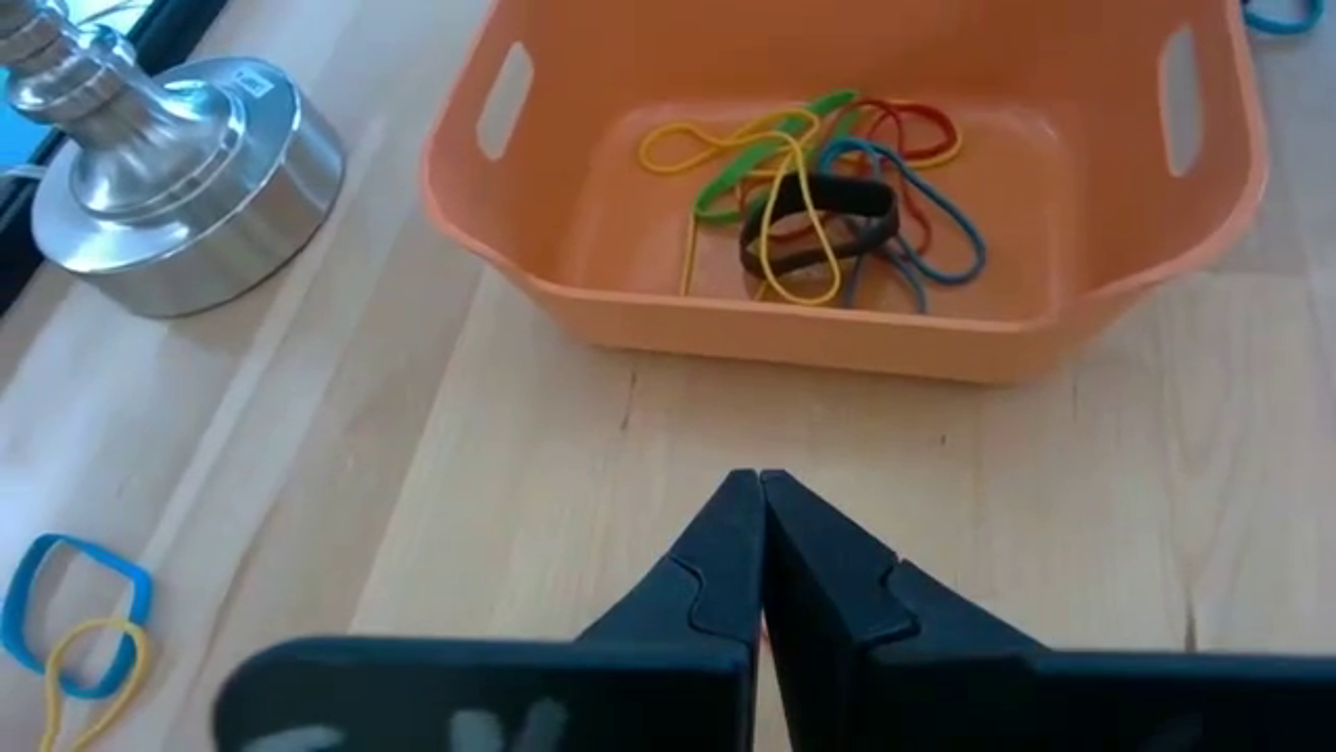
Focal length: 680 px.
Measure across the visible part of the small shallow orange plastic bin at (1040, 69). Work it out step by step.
Actual span ≈ 19.2 cm
Opposite edges: (426, 191), (1259, 191)
Apparent span = 1259 - 426 = 833 px
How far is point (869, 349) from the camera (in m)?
0.190
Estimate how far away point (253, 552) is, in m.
0.233
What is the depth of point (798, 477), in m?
0.209
